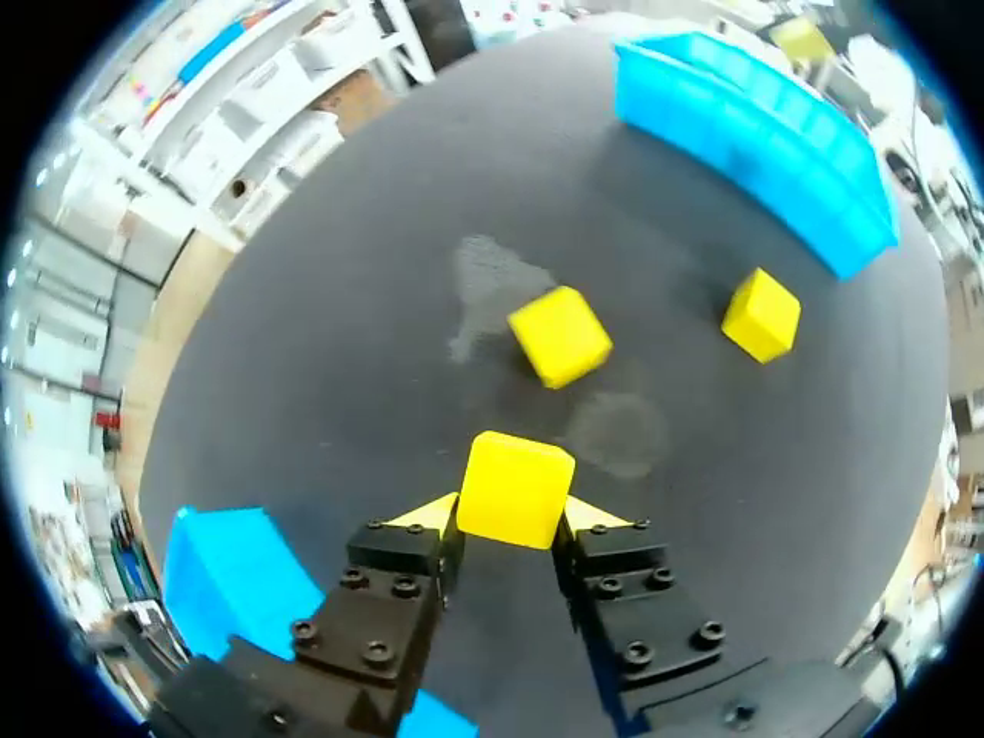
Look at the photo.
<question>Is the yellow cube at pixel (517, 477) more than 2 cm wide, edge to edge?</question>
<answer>Yes</answer>
